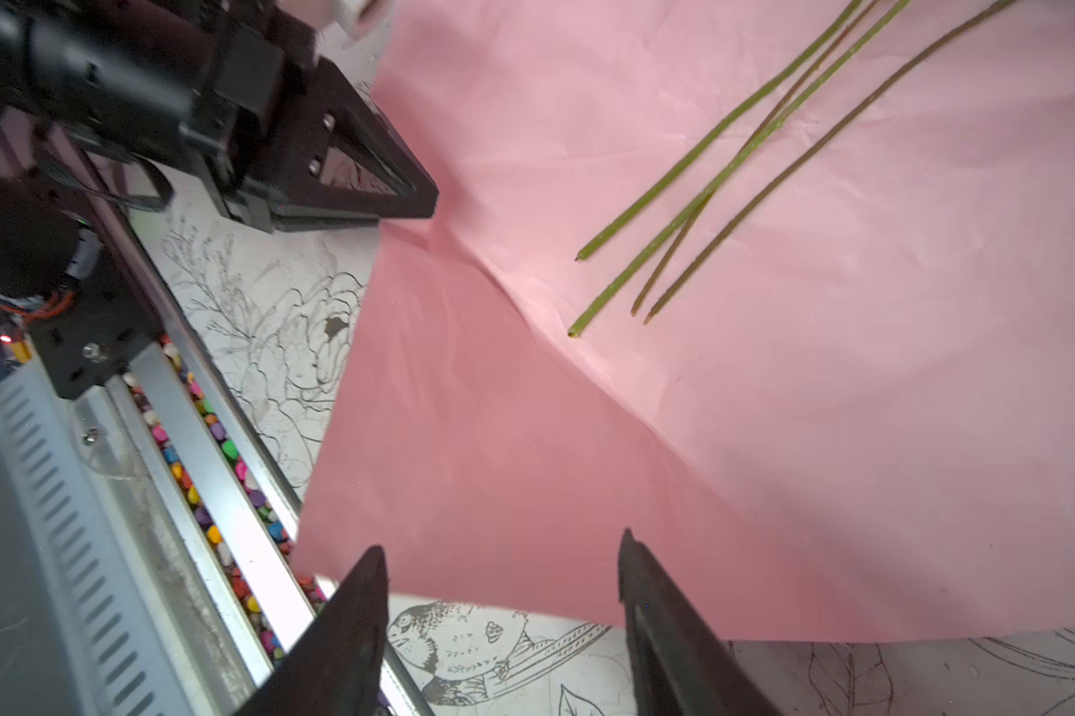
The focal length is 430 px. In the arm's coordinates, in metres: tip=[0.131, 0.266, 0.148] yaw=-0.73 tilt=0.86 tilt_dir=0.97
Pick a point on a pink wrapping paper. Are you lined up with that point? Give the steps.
Pink wrapping paper: at (848, 435)
Where the gripper would land, going straight down: (536, 535)
Error right in the image ≈ 0.161 m
Error up in the image ≈ 0.043 m
Image right, in the arm's axes = (cos(yaw), sin(yaw)) = (cos(-0.73), sin(-0.73)) = (0.745, -0.667)
Image up, in the arm's axes = (-sin(yaw), cos(yaw)) = (0.667, 0.745)
Move = error right × image right + error up × image up = 0.161 × (0.745, -0.667) + 0.043 × (0.667, 0.745) = (0.149, -0.075) m
New position = tip + move = (0.131, 0.266) + (0.149, -0.075) = (0.280, 0.191) m
Length of the move = √(0.149² + (-0.075)²) = 0.167 m
Lined up (within 0.02 m)? 0.167 ≥ 0.02, so no
